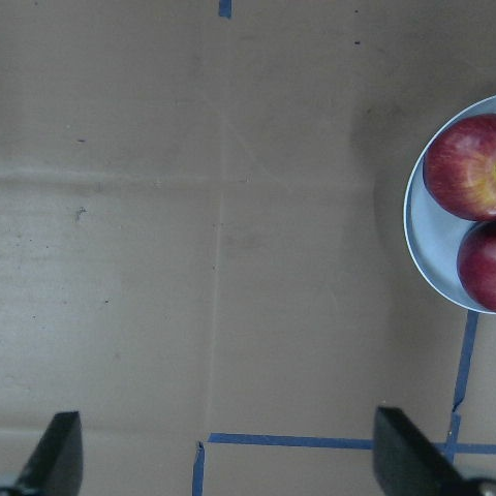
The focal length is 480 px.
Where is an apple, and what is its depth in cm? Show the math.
Position in the image: (470, 160)
Edges: (470, 117), (470, 219)
Span in the image = 219 − 117 = 102 px
Physical span ≈ 7.5 cm
Depth = focal length × physical span / span in the image = 480 × 7.5 / 102 = 35.3 cm
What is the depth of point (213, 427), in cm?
44.7
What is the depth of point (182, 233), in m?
0.414
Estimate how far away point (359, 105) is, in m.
0.394
